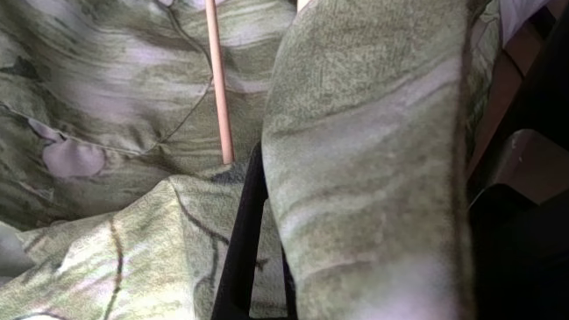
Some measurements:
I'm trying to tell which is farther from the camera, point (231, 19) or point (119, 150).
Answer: Point (231, 19)
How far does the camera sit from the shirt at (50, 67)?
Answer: ~0.231 m
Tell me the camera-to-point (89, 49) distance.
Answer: ~0.248 m
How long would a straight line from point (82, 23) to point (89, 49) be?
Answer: ~0.013 m
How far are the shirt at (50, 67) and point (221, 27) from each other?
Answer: ~0.086 m
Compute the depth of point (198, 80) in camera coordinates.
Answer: ~0.260 m
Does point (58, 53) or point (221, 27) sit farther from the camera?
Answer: Point (221, 27)
